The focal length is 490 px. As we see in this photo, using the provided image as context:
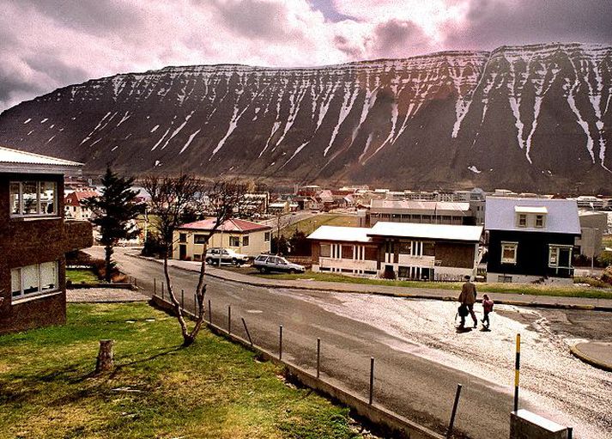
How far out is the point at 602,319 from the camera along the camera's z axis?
22281mm

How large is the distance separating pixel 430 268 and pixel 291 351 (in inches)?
1131

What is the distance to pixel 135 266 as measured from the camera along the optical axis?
1807 inches

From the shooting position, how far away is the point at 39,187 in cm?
1939

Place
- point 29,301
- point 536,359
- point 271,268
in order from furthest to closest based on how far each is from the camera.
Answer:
1. point 271,268
2. point 29,301
3. point 536,359

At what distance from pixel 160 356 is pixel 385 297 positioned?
15.8 metres

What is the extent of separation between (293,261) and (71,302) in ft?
102

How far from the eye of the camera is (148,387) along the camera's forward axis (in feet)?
43.2

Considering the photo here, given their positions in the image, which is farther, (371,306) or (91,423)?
(371,306)

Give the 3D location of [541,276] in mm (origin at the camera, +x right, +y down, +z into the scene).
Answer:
(19209, 4627, 39781)

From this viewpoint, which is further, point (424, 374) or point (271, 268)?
point (271, 268)

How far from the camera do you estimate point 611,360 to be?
51.1 ft

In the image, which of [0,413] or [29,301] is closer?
[0,413]

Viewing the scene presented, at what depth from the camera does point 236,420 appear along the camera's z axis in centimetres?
1115

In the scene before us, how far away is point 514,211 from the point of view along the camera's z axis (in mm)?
41000

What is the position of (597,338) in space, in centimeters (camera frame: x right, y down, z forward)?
(1119, 457, 1867)

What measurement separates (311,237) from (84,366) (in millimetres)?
34113

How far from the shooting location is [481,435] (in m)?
10.4

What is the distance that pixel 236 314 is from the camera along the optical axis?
23375mm

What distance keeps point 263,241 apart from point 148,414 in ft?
156

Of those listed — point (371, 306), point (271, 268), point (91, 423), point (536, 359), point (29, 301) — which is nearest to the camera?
point (91, 423)

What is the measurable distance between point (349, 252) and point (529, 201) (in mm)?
16455

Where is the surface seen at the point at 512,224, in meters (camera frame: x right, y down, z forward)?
(17.27, 0.43, 40.66)
